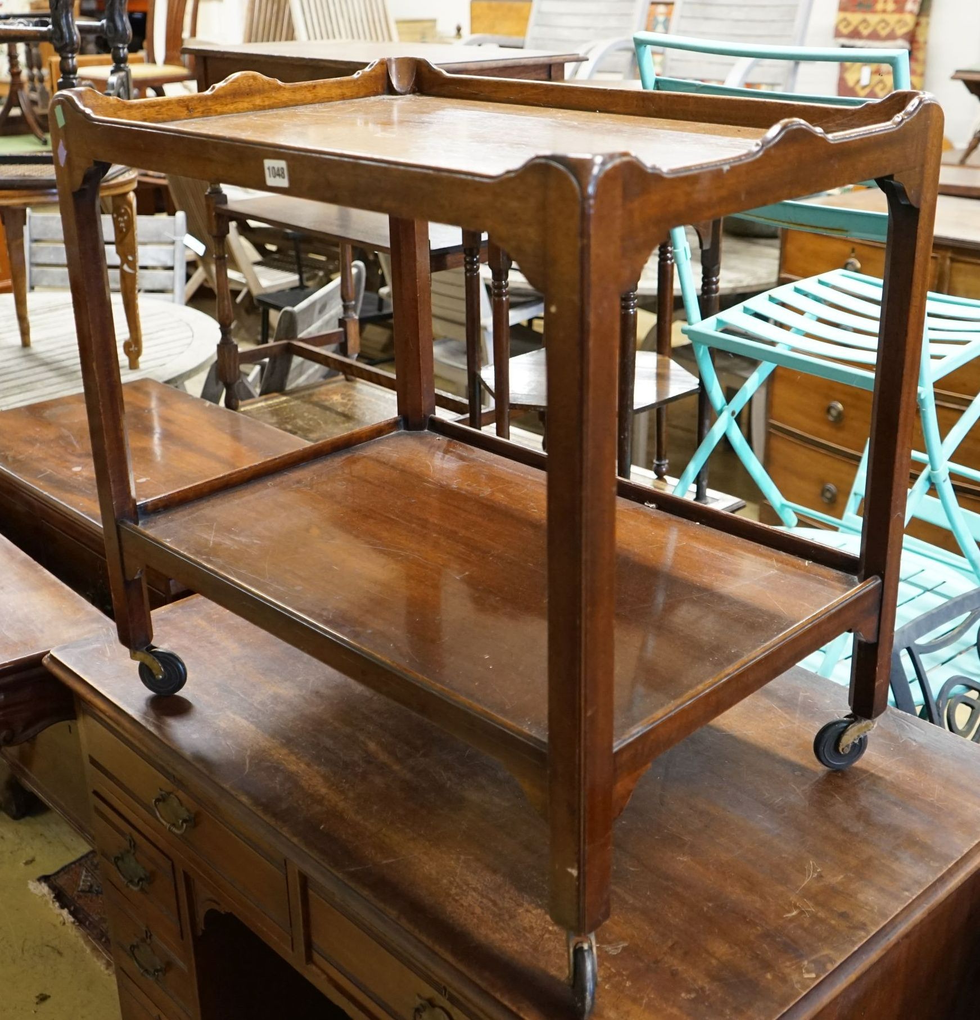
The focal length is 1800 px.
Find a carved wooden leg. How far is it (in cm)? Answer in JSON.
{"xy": [581, 568], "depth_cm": 146.3}
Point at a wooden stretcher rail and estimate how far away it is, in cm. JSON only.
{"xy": [668, 503], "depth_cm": 202.1}
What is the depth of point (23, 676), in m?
2.415
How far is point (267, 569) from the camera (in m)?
1.893
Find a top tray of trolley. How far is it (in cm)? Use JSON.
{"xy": [477, 120], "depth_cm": 186.4}
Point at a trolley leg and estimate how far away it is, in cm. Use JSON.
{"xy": [892, 430], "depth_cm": 178.1}
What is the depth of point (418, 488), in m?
2.107
